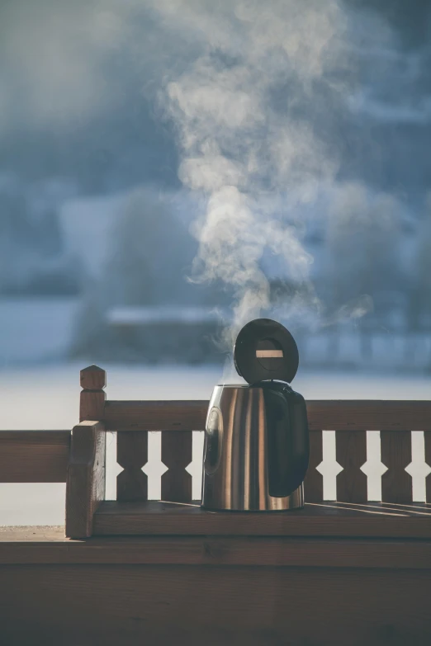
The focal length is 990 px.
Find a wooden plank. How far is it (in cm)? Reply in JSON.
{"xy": [85, 478], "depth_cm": 165.4}
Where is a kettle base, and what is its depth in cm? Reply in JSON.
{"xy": [259, 506], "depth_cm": 169.5}
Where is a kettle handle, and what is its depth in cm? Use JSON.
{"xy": [286, 439], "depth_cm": 166.8}
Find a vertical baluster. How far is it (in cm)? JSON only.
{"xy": [177, 465], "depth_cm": 184.1}
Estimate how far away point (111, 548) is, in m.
1.648
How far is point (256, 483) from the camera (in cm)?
169.6
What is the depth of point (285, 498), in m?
1.712
